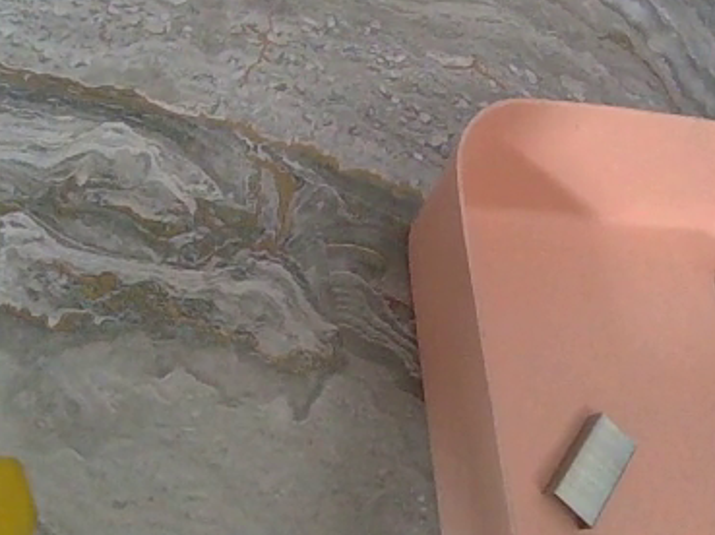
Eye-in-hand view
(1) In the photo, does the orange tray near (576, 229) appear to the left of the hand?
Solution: No
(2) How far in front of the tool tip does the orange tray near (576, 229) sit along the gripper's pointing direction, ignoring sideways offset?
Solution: ~4.9 inches
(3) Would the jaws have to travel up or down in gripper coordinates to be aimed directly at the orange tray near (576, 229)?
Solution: Down
